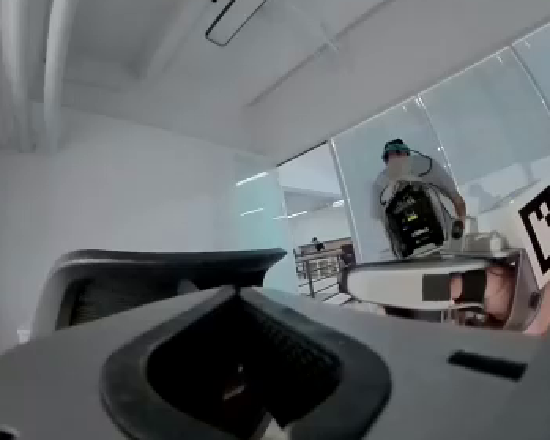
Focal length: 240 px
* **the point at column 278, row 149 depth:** 302.4 centimeters
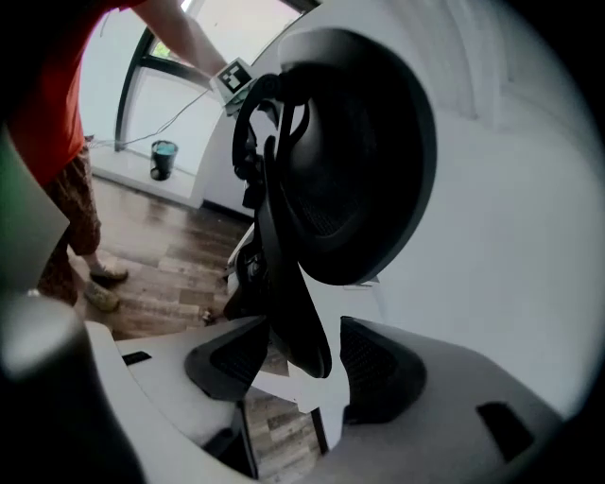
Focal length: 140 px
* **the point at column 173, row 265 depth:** 70.4 centimeters
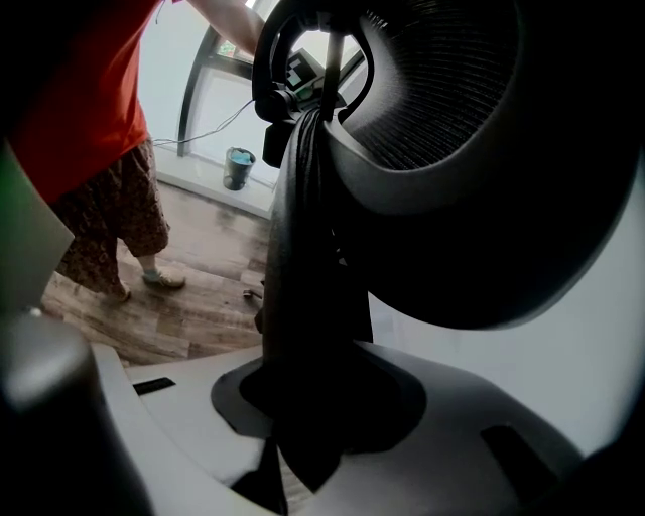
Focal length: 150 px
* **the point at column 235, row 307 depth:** 76.7 centimeters
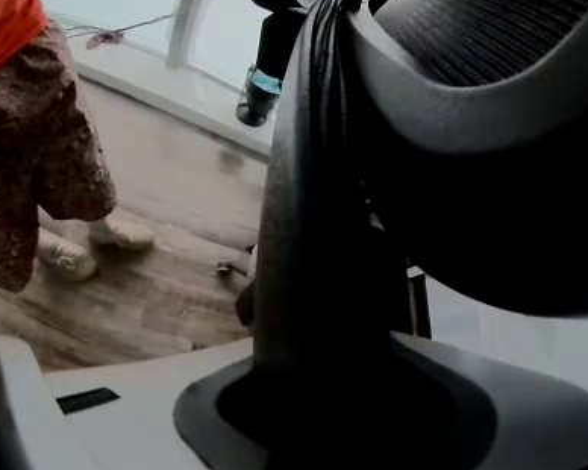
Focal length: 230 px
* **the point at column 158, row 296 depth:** 81.2 centimeters
